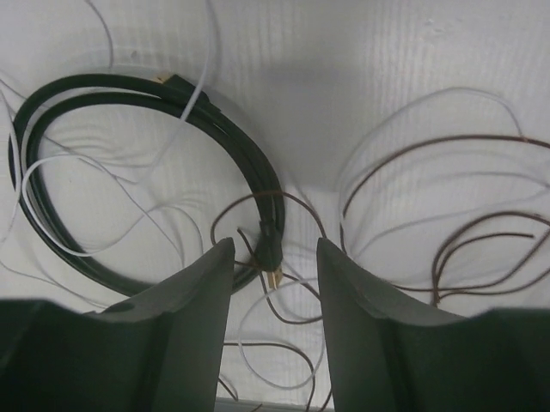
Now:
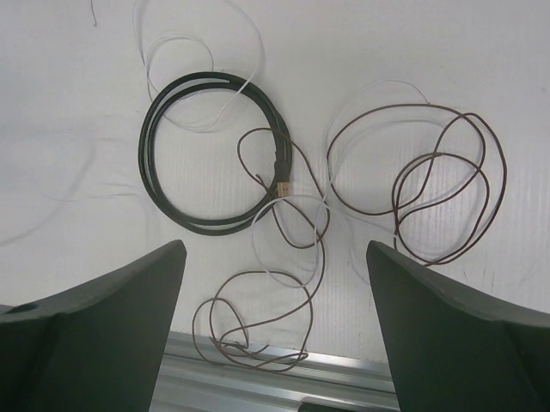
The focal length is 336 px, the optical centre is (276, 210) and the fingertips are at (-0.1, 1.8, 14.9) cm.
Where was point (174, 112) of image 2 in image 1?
[65, 132]
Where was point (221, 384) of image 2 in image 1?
out of view
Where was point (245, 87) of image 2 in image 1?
[192, 111]
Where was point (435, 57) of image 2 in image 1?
out of view
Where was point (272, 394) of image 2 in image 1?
out of view
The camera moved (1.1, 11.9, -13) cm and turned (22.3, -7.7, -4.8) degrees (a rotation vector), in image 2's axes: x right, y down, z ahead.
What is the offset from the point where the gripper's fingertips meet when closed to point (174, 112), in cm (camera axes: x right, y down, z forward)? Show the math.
In image 1: (65, 132)
Lens distortion: small
Corrected for the turn = (65, 132) rotated by (-22.3, 7.7, 4.8) degrees = (128, 251)
Parallax in y = 251 − 112 = 139 px
Pixels from centre = 251 − 210 = 41 px
Depth = (focal length × move down − pixels from centre × move ahead) ÷ parallax = (336 × 11.9 − 41 × (-13)) ÷ 139 = (3998.4 − (-533)) ÷ 139 = 4531.4 ÷ 139 = 32.6 cm
Right of the camera = (x − centre x) × depth ÷ focal length = (174 − 276) × 32.6 ÷ 336 = -9.9 cm
Down from the camera = (y − centre y) × depth ÷ focal length = (112 − 210) × 32.6 ÷ 336 = -9.5 cm
Offset = (right, down, depth) − fingertips = (-9.9, -9.5, 32.6) − (-0.1, 1.8, 14.9) = (-9.8, -11.3, 17.7) cm
Between the fingers? no
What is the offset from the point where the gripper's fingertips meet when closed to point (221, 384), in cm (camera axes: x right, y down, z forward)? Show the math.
In image 1: out of view, so can't triangulate
Depth by eye ≈ 33.5 cm
Right of the camera ≈ -5.5 cm
Down from the camera ≈ 17.5 cm
Offset = (right, down, depth) − fingertips = (-5.5, 17.5, 33.5) − (-0.1, 1.8, 14.9) = (-5.4, 15.7, 18.6) cm
Between the fingers? no
